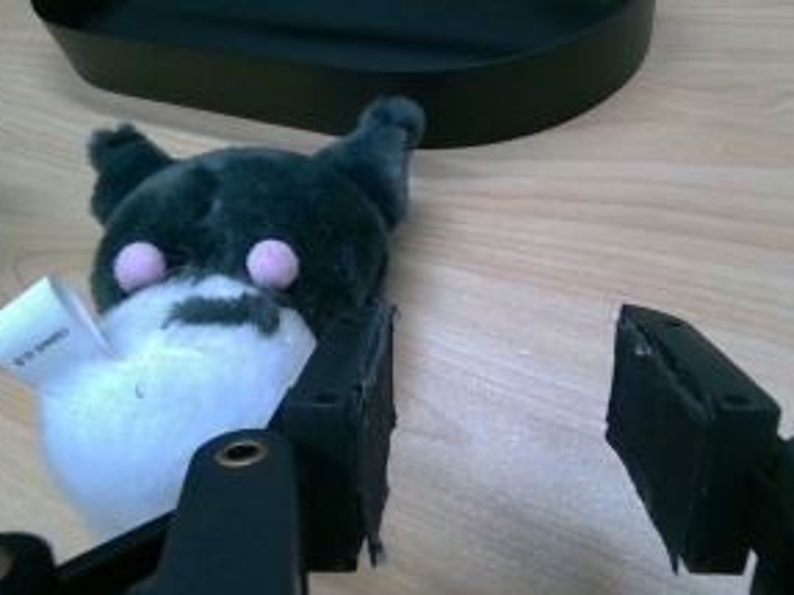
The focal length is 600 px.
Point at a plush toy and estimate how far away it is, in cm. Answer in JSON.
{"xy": [217, 297], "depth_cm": 11.6}
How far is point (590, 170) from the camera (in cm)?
19.4
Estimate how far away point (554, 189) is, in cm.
19.1
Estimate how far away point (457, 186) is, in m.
0.198
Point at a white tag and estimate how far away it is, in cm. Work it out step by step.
Position in the image: (42, 333)
Edges: (3, 365), (84, 311)
Size in the image = sqrt((84 - 3)^2 + (365 - 311)^2) = 97 px
True size: about 1.5 cm
Distance = focal length * true size / size in the image = 600 * 1.5 / 97 = 9.3 cm
